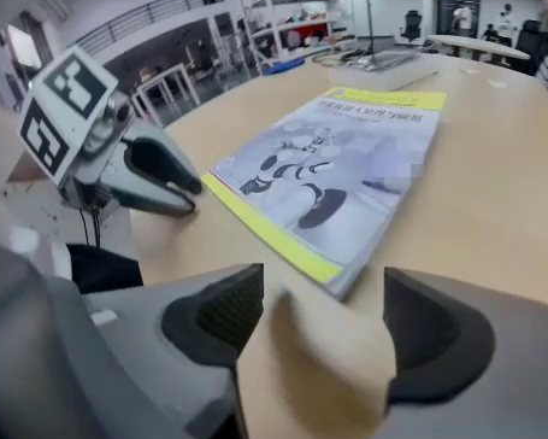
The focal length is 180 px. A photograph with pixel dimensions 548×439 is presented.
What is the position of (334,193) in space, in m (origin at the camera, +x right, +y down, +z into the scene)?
(0.044, -0.018, 0.128)

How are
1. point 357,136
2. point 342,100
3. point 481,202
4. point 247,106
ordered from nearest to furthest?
point 481,202 < point 357,136 < point 342,100 < point 247,106

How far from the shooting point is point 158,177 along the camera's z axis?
0.232 meters

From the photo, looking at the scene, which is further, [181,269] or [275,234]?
[181,269]

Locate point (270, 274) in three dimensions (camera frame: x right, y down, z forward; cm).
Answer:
(-0.3, 4.0, 13.7)

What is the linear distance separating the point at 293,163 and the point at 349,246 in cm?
10.0

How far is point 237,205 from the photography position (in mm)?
166

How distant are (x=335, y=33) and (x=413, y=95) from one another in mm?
3427

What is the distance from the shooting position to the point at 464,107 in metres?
0.142

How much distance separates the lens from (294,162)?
168 millimetres

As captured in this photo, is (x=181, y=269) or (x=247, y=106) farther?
(x=247, y=106)

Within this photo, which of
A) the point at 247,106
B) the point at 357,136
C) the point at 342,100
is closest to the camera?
the point at 357,136

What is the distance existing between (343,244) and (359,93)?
233 mm

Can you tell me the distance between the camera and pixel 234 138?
293 millimetres

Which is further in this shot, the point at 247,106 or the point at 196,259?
the point at 247,106

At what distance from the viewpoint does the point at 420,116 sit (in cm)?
13.4

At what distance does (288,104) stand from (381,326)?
361 millimetres

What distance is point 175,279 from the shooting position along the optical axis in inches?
6.68

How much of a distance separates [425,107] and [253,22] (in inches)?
275.21

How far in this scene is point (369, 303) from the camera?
0.100 m

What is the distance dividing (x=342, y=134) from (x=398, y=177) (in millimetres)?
83

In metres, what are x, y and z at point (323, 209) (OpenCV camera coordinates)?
(0.032, -0.006, 0.119)

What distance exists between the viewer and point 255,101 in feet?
1.269
